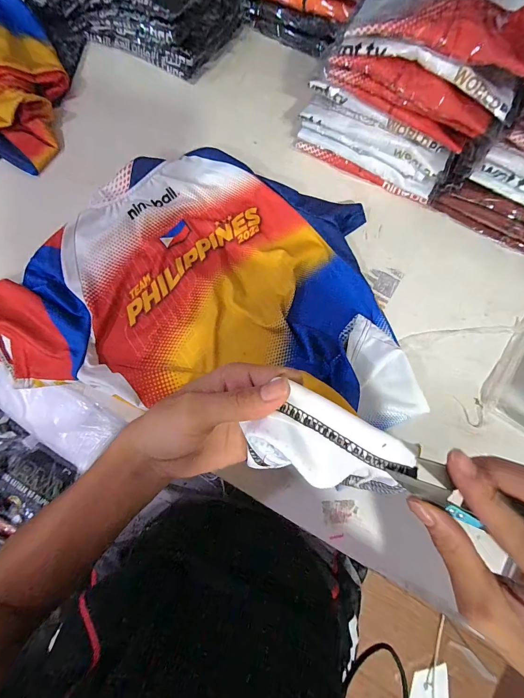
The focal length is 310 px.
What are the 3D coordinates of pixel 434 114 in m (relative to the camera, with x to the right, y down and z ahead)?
(0.217, -0.299, 0.387)

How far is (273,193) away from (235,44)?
1.157 ft

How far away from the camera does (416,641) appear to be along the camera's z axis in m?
1.176

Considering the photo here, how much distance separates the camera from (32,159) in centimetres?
46.6

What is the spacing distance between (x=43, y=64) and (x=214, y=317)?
529 mm

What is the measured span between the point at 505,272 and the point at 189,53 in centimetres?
63.1

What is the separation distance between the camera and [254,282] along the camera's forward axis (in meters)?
0.456

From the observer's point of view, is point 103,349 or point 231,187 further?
point 231,187

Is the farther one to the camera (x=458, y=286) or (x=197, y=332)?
(x=458, y=286)

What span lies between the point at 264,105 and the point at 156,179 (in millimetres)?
257

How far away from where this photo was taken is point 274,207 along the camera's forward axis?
0.478 metres

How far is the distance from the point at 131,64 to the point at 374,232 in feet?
1.731

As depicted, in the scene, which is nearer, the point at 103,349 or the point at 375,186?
the point at 103,349

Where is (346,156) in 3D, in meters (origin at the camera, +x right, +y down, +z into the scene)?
(0.136, -0.316, 0.493)

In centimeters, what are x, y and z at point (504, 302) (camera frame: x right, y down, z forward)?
(36.7, -7.4, 48.4)

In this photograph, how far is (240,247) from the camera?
1.537ft

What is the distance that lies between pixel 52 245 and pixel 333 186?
456 millimetres

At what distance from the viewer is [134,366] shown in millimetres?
420

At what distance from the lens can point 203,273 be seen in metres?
0.445

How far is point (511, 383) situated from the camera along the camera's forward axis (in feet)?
1.450

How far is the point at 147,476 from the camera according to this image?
0.743ft
